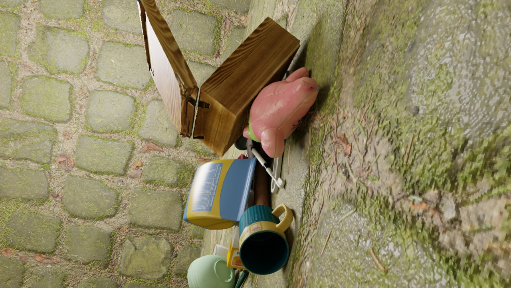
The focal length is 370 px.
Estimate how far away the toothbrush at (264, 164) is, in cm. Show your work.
Opposite edges: (247, 144), (283, 188)
True span across the line of sight ≈ 12.3 cm
Span in pixels = √((283 − 247)² + (188 − 144)²) = 57 px
Distance = focal length × true span / span in pixels = 370 × 12.3 / 57 = 79.8 cm
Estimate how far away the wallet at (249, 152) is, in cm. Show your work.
Opposite edges: (250, 139), (250, 158)
True span across the line of sight ≈ 4.9 cm
Span in pixels = 158 − 139 = 19 px
Distance = focal length × true span / span in pixels = 370 × 4.9 / 19 = 95.4 cm
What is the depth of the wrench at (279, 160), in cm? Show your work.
Opposite edges: (286, 71), (280, 188)
True span across the line of sight ≈ 25.6 cm
Span in pixels = √((286 − 280)² + (188 − 71)²) = 117 px
Distance = focal length × true span / span in pixels = 370 × 25.6 / 117 = 81.0 cm
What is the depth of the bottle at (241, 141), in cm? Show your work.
Opposite edges: (242, 134), (242, 150)
True span across the line of sight ≈ 5.1 cm
Span in pixels = 150 − 134 = 16 px
Distance = focal length × true span / span in pixels = 370 × 5.1 / 16 = 117.9 cm
